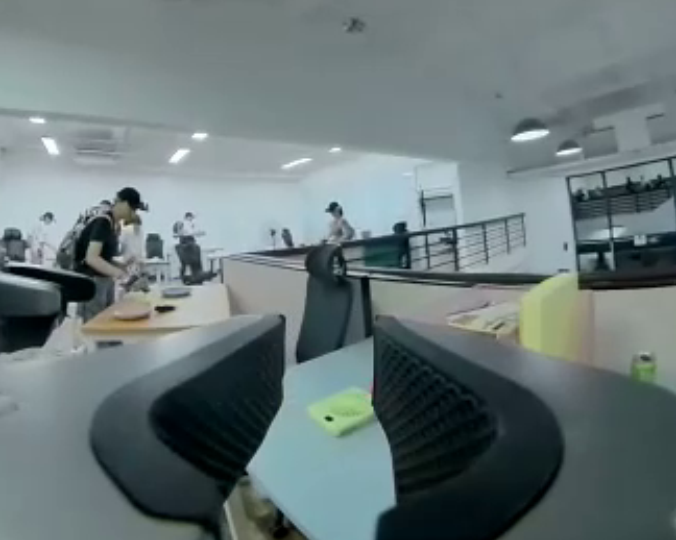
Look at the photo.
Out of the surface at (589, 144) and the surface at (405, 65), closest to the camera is the surface at (405, 65).
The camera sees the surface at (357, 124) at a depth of 11.5ft.
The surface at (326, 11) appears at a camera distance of 8.5ft.
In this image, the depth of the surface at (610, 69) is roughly 11.8ft.
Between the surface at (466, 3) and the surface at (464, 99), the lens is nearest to the surface at (466, 3).
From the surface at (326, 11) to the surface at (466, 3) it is 5.3ft.
